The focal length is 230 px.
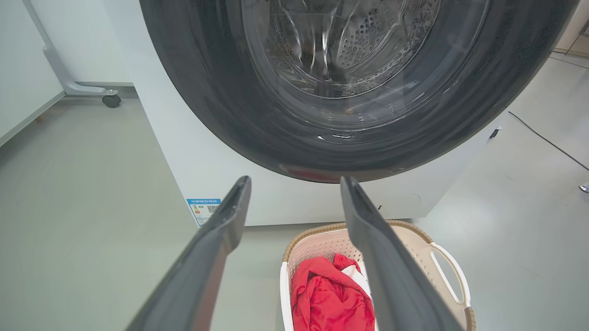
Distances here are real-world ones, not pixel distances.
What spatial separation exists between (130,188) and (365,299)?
0.68 meters

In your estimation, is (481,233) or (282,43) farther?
(481,233)

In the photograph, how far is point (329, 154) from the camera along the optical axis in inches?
14.77

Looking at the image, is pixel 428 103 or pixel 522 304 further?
pixel 522 304

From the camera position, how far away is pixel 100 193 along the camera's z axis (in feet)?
2.01

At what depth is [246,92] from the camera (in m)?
0.31

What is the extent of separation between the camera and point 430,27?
303 mm

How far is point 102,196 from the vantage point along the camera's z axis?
0.61 m

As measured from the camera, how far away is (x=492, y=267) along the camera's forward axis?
58.1 cm

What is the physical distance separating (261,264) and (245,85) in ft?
1.33

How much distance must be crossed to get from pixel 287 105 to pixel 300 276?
0.970 feet

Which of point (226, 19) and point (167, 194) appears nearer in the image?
point (226, 19)

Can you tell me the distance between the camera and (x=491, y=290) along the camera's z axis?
0.54 metres

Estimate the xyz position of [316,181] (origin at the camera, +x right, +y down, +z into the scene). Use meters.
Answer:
(0.038, 0.010, 0.402)

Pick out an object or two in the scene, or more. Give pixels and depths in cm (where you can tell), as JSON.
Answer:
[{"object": "laundry basket", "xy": [453, 271]}, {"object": "washer", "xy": [221, 174], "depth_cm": 43.3}, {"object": "red garment", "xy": [326, 299], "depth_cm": 37.6}, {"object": "blue label", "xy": [203, 208], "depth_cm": 50.4}]

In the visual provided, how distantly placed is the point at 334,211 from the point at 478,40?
40.2 cm

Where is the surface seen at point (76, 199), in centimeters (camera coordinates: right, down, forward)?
(-60.3, 6.6, 59.0)

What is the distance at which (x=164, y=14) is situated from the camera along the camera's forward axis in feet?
0.75
